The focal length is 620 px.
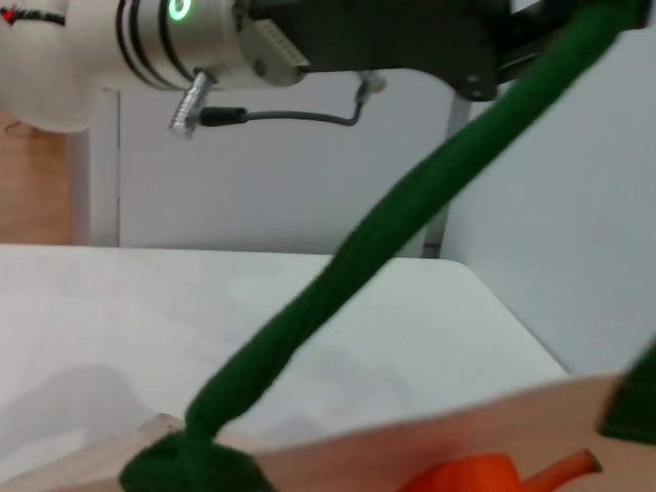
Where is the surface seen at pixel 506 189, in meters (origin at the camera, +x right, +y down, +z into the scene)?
(0.198, -0.067, 0.716)

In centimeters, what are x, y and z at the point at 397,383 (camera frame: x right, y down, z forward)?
(5.3, 11.7, 53.3)

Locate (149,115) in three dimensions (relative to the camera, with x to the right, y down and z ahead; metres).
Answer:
(-0.202, -0.144, 0.679)

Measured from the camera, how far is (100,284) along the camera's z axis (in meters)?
0.628

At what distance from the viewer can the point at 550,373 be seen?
58.7 centimetres

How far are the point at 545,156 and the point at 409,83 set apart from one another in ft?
0.671

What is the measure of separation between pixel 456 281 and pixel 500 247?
66 millimetres

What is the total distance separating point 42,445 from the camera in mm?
420

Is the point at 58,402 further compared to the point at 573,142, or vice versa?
the point at 573,142

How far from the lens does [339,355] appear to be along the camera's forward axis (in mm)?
563

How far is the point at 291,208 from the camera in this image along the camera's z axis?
781 millimetres

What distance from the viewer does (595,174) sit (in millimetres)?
563

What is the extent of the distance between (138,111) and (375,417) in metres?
0.416

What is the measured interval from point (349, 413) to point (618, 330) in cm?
24.0

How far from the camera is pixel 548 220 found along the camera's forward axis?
634 millimetres

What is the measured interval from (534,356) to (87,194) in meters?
0.514

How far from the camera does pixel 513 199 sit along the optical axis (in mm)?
700

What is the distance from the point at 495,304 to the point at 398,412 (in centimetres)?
25.8

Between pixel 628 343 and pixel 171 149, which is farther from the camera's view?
pixel 171 149

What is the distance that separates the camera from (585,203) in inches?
22.66

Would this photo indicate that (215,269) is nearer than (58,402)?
No
